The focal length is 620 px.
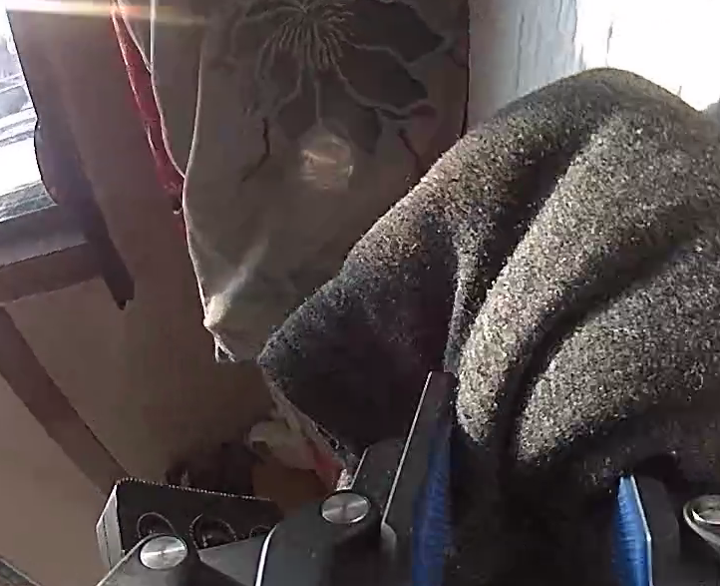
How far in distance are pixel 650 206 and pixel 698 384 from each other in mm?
33

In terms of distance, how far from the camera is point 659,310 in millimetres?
93

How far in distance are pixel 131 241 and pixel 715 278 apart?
94.8 centimetres

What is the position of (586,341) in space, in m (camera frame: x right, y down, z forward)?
(0.038, 0.009, 0.098)

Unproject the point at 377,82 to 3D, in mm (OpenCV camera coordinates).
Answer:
(8, -142, 400)

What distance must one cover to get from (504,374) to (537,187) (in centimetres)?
3.8

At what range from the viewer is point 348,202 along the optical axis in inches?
18.27

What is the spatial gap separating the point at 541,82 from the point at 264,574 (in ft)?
0.83

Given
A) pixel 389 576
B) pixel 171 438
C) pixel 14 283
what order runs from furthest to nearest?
pixel 171 438 > pixel 14 283 > pixel 389 576

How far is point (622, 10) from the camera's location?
0.606 ft

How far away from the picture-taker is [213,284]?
0.57 metres

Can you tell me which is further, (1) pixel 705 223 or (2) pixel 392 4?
(2) pixel 392 4

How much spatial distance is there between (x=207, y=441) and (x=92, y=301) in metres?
0.44

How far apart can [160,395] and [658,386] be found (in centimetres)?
119.8

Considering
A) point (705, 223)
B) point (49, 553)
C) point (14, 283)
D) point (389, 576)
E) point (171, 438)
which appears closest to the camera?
point (389, 576)

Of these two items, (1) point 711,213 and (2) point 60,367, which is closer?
(1) point 711,213

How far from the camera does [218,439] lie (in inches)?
51.26

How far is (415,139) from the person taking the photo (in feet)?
1.38

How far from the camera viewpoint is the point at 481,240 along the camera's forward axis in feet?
0.39

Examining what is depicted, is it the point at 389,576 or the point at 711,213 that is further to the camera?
the point at 711,213

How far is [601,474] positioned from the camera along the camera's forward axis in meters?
0.09

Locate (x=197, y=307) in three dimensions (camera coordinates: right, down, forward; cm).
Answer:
(-28.6, 3.0, 104.9)

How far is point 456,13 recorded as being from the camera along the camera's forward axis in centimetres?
35.9
